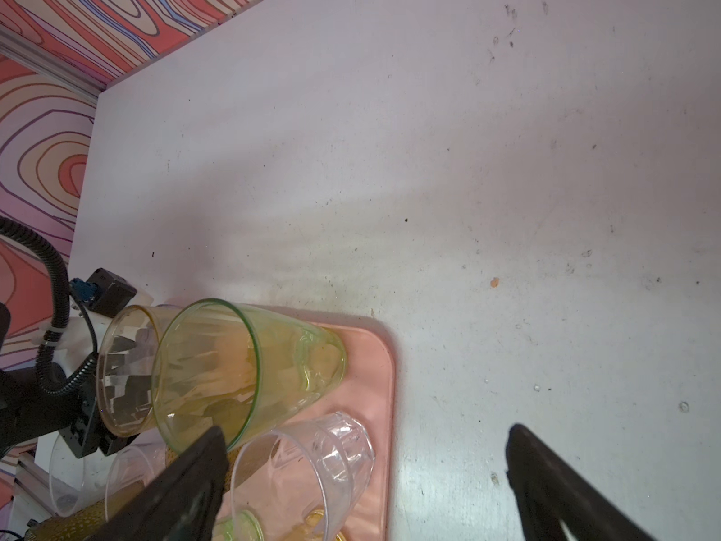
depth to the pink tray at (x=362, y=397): 27.6 centimeters.
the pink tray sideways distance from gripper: 0.3 centimeters right.
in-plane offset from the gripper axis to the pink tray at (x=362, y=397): 0.3 centimeters right, then 13.4 centimeters down.
